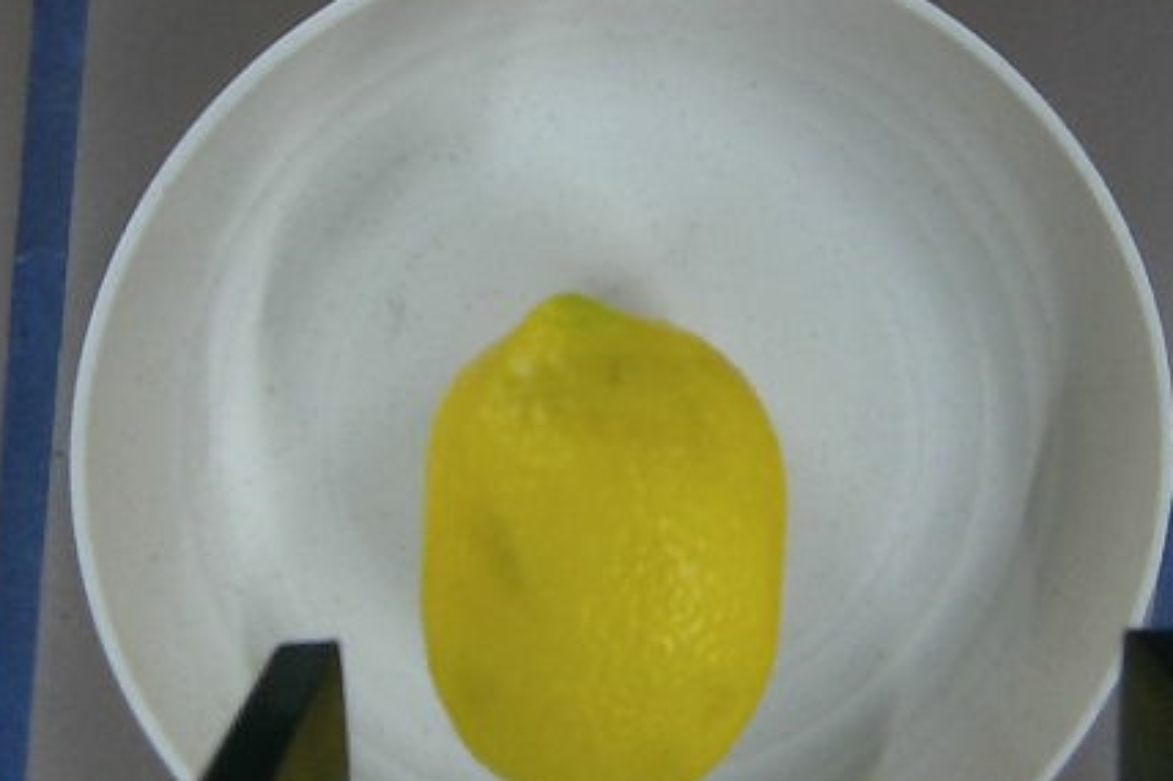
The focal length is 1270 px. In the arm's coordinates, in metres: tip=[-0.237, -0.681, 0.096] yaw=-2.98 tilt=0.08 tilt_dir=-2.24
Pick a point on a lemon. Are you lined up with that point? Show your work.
Lemon: at (604, 486)
Going straight down, the gripper lands at: (698, 580)
Offset right in the image ≈ -0.014 m
Offset up in the image ≈ 0.014 m
Image right, in the arm's axes = (cos(yaw), sin(yaw)) = (cos(-2.98), sin(-2.98)) = (-0.987, -0.161)
Image up, in the arm's axes = (-sin(yaw), cos(yaw)) = (0.161, -0.987)
Move = offset right × image right + offset up × image up = -0.014 × (-0.987, -0.161) + 0.014 × (0.161, -0.987) = (0.016, -0.012) m
Goal = tip + move = (-0.237, -0.681) + (0.016, -0.012) = (-0.221, -0.693) m
Length of the move = √(0.016² + (-0.012)²) = 0.02000 m
Lined up (within 0.02 m)? 0.02000 ≥ 0.02, so no
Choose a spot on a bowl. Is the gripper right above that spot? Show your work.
Bowl: at (700, 124)
Going straight down, the gripper lands at: (698, 580)
Offset right in the image ≈ 0.007 m
Offset up in the image ≈ 0.069 m
Image right, in the arm's axes = (cos(yaw), sin(yaw)) = (cos(-2.98), sin(-2.98)) = (-0.987, -0.161)
Image up, in the arm's axes = (-sin(yaw), cos(yaw)) = (0.161, -0.987)
Move = offset right × image right + offset up × image up = 0.007 × (-0.987, -0.161) + 0.069 × (0.161, -0.987) = (0.004, -0.069) m
Goal = tip + move = (-0.237, -0.681) + (0.004, -0.069) = (-0.233, -0.750) m
Length of the move = √(0.004² + (-0.069)²) = 0.069 m
Lined up (within 0.02 m)? 0.069 ≥ 0.02, so no
